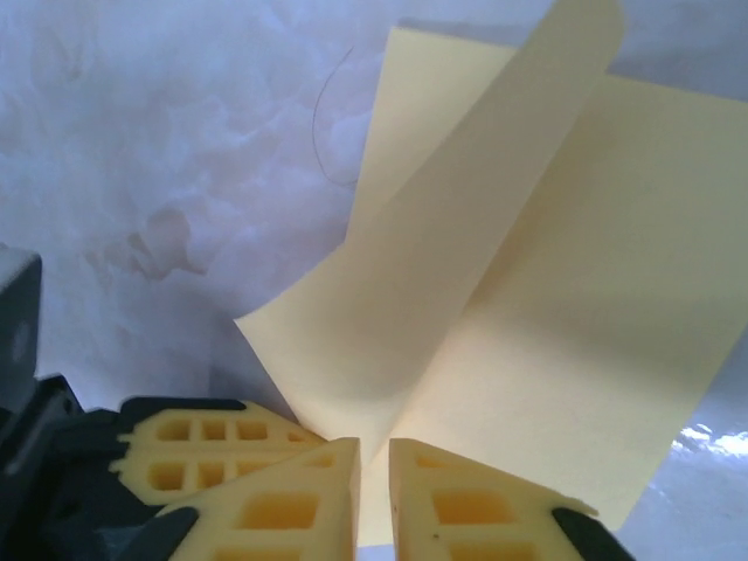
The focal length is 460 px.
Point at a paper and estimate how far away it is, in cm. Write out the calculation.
Pixel: (598, 326)
Edge pixels: (356, 203), (703, 389)
Span in the image = sqrt((703 - 356)**2 + (389 - 203)**2) = 394 px
True span ~ 9.5 cm
Depth = focal length * true span / span in the image = 460 * 9.5 / 394 = 11.1 cm
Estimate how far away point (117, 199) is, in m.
0.184
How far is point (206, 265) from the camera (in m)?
0.168
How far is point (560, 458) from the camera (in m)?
0.120
